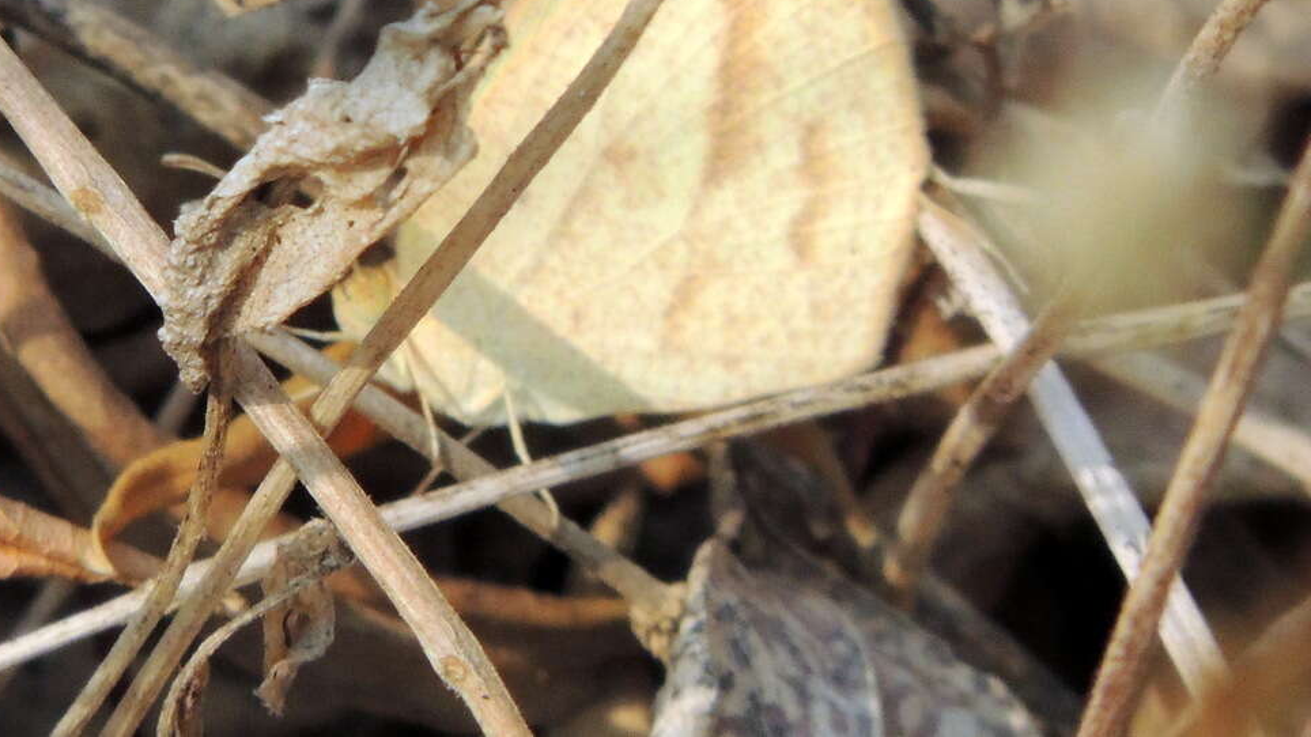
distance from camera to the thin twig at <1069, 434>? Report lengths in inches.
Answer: 2.8 inches
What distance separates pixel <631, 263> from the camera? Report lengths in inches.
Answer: 3.0 inches
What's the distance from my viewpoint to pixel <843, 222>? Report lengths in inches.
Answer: 3.0 inches
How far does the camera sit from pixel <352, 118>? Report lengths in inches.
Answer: 2.3 inches
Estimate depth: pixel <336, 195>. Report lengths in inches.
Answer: 2.4 inches
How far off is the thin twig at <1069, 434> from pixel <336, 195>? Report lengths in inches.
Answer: 1.0 inches
